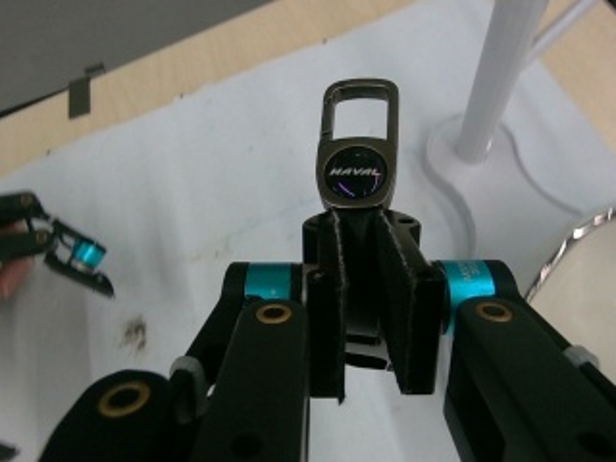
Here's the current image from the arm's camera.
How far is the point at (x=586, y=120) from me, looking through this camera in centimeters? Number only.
28
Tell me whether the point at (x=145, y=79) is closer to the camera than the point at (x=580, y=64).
no
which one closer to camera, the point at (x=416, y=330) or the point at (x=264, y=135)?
point at (x=416, y=330)
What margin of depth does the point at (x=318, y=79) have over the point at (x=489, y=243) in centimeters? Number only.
9
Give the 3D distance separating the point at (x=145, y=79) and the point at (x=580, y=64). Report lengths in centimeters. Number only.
37
